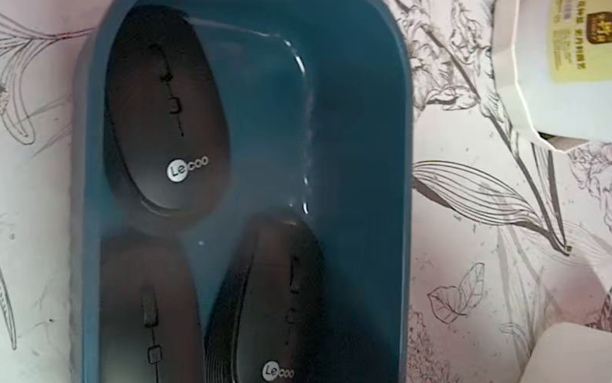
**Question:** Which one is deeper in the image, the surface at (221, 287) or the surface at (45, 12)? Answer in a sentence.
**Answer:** Of the surface at (45, 12) and the surface at (221, 287), the more distant from the viewpoint is the surface at (221, 287).

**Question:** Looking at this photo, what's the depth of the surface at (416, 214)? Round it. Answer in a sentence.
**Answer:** The z-distance from the camera to the surface at (416, 214) is 39 cm.

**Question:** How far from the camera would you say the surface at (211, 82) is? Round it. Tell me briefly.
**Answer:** The depth of the surface at (211, 82) is 24 cm.

